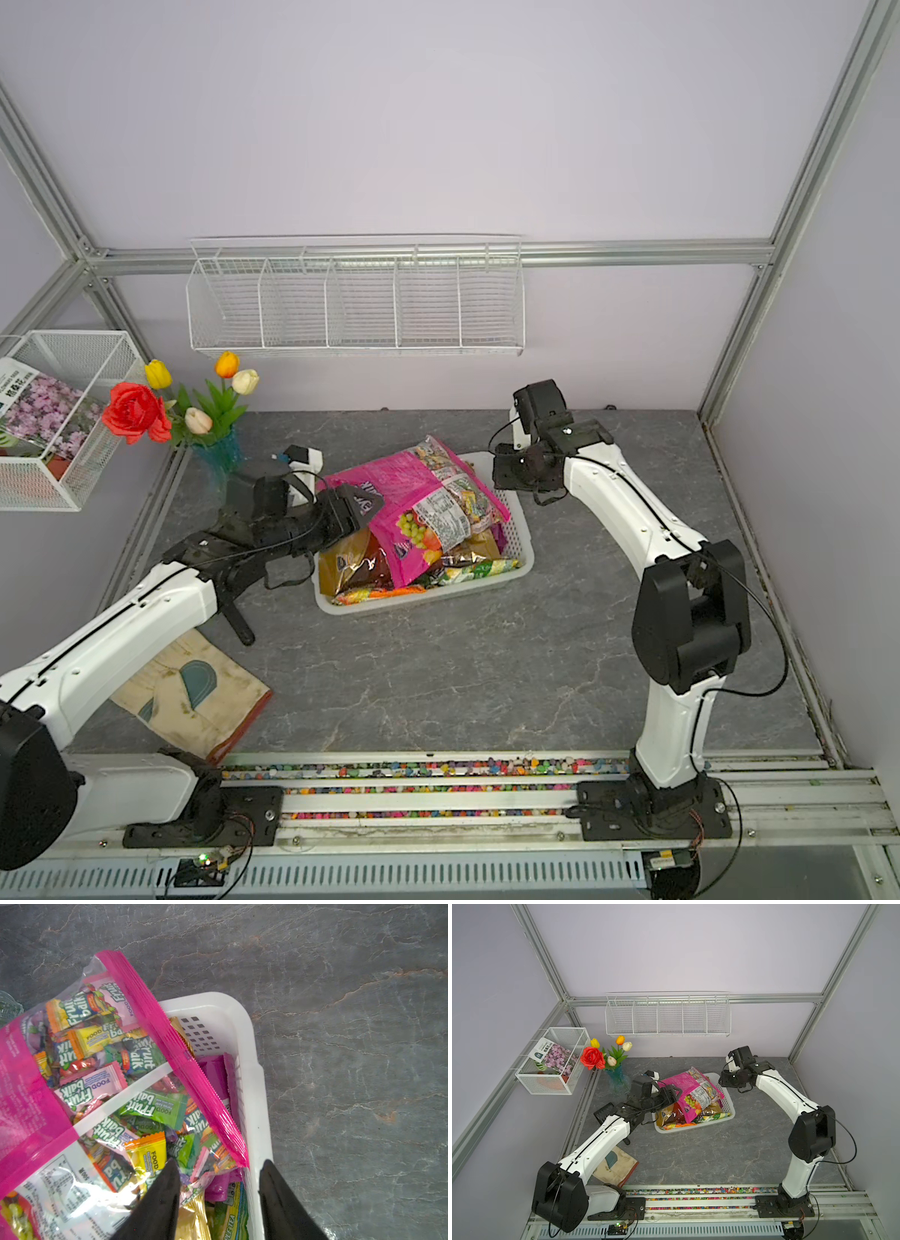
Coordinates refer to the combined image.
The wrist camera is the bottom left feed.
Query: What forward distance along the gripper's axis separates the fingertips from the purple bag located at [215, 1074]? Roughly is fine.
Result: 10cm
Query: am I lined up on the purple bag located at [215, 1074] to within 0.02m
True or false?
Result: true
